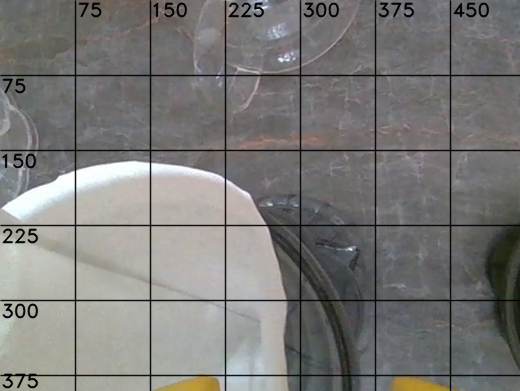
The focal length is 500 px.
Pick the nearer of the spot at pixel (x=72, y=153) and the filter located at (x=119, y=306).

The filter located at (x=119, y=306) is closest.

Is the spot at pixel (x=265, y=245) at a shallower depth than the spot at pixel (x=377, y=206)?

yep

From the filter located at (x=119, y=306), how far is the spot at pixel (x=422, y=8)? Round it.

That's roughly 24 centimetres.

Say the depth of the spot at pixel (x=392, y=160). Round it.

It's about 29 centimetres away.

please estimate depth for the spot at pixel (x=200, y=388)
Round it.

Looks like 8 centimetres.

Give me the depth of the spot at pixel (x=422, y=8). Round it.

I'd estimate 29 centimetres.

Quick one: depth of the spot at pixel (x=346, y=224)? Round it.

It's roughly 29 centimetres from the lens.

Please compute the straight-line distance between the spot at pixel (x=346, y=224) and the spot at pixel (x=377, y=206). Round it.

They're about 2 centimetres apart.

